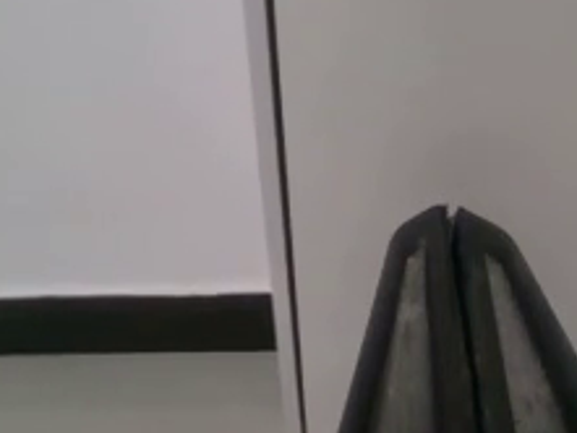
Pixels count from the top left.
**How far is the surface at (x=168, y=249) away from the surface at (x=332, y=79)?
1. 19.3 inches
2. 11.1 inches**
1

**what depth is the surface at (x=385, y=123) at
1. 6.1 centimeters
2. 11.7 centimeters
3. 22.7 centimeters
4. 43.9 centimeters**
4

